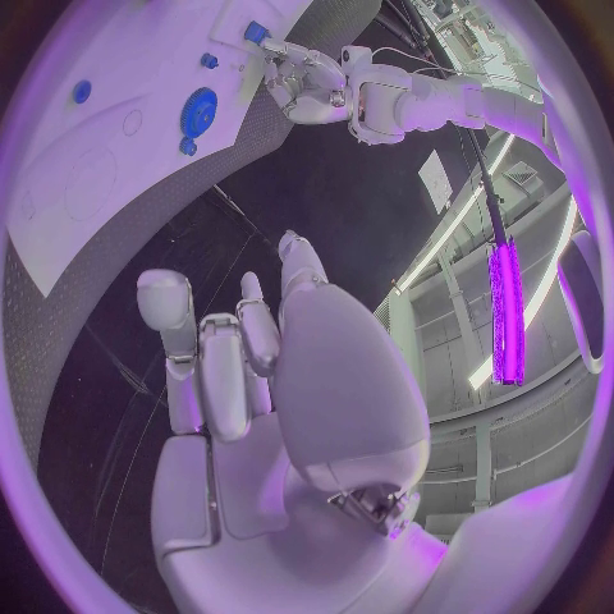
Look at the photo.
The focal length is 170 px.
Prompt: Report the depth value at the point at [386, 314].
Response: roughly 197.4 cm

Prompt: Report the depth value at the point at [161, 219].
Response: roughly 23.4 cm

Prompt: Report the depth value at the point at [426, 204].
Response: roughly 89.2 cm

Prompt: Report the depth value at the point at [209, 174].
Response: roughly 30.2 cm

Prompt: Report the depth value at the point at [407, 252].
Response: roughly 101.7 cm

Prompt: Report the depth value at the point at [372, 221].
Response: roughly 94.5 cm

